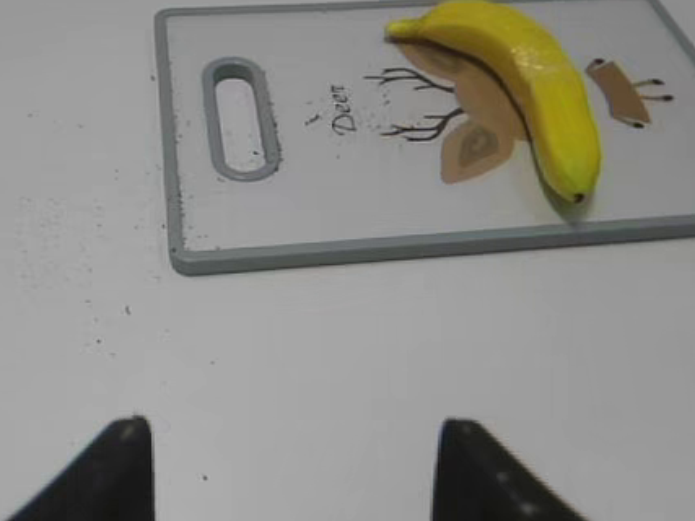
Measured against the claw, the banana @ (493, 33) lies right.
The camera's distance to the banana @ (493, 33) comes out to 49.4 cm.
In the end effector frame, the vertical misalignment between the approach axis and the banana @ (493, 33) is 3.4 cm up.
